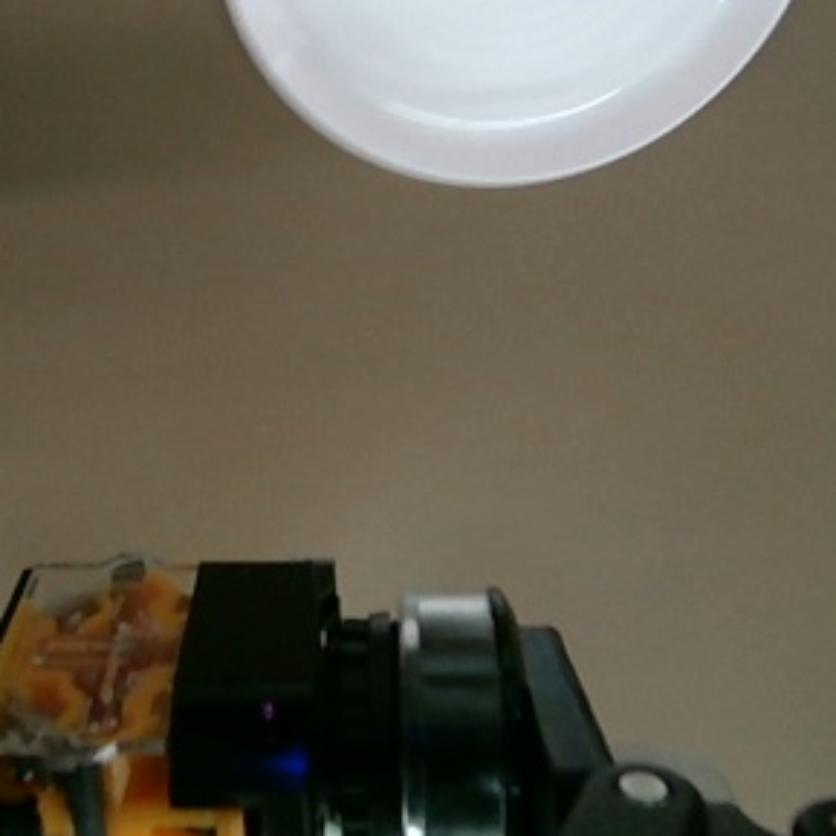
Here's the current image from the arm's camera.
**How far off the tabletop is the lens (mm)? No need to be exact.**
352 mm.

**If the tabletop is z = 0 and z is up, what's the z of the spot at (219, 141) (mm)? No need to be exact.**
0 mm.

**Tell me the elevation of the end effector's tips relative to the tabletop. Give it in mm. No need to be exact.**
247 mm.

